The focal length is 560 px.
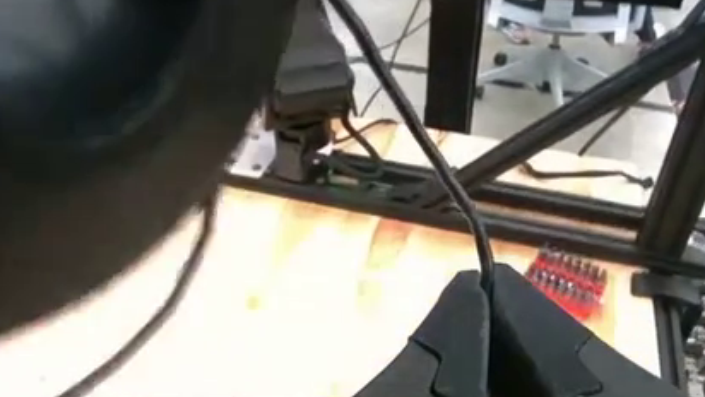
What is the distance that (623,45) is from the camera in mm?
2597

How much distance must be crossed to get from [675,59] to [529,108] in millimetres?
1921

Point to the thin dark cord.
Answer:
[408, 112]

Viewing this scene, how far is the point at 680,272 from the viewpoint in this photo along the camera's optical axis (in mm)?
470

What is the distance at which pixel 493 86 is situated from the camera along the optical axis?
2.373 metres

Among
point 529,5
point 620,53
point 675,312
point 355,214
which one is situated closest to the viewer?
point 675,312

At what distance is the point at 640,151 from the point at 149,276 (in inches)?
80.50

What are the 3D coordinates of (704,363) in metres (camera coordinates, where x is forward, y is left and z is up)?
(0.542, -0.374, -0.176)

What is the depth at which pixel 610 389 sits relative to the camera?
5.8 cm

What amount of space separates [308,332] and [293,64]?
0.237 metres

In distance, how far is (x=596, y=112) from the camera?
0.425 m

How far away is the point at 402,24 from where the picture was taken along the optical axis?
2831 millimetres

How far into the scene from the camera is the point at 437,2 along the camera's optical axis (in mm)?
860

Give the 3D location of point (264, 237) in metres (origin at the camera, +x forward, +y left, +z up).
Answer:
(0.544, 0.081, -0.037)

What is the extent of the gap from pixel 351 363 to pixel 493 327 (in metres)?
0.359

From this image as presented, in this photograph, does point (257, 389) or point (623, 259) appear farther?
point (623, 259)

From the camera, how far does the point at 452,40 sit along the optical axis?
89.1 centimetres

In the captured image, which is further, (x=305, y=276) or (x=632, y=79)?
(x=305, y=276)
